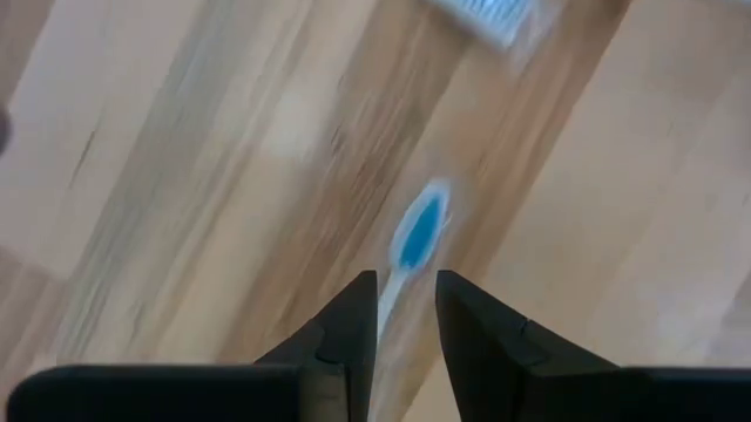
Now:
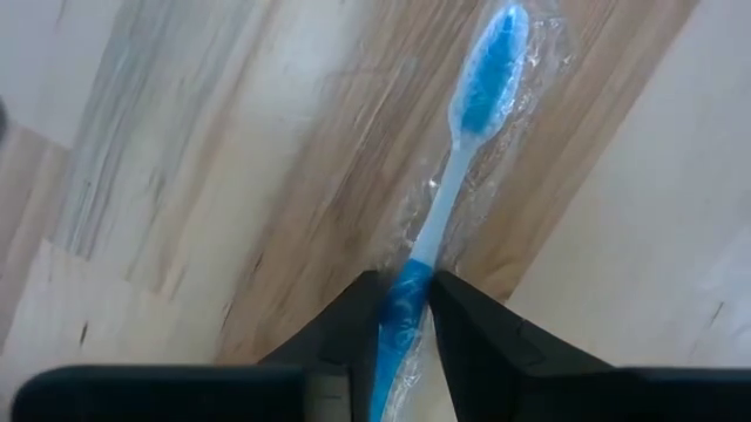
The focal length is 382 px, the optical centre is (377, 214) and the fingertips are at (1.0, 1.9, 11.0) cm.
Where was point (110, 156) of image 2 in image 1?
[100, 288]
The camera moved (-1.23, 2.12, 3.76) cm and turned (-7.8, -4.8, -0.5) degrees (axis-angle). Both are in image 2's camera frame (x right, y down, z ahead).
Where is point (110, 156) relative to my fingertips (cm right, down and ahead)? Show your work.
Same point in image 1: (100, 288)
Lens distortion: small
Without the rotation = (100, 288) rotated by (7.8, 4.8, 0.5) degrees = (150, 230)
Disparity in y = 230 - 156 = 74 px
Pixels from centre = 230 - 214 = 16 px
Depth = (focal length * move down - pixels from centre * move ahead) / disparity = (382 * 2.12 - 16 * 3.76) / 74 = (809.84 - 60.16) / 74 = 749.68 / 74 = 10.1 cm
Right of the camera ~ -7.2 cm
Down from the camera ~ -1.6 cm
From the fingertips = (right, down, depth) - fingertips = (-7.2, -1.6, 10.1) - (1.0, 1.9, 11.0) = (-8.2, -3.5, -0.9) cm
Between the fingers? no
